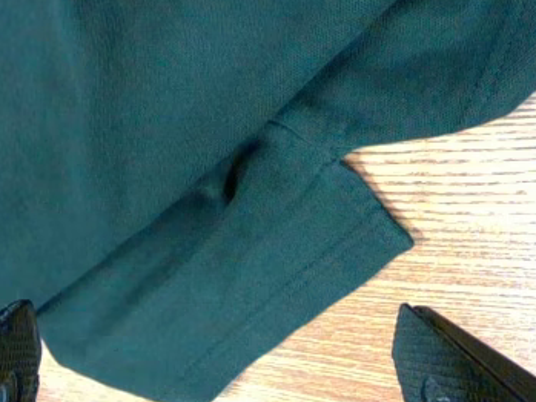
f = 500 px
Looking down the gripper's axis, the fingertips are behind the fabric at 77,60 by 15 centimeters.
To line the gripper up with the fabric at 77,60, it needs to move 7 centimeters to the left.
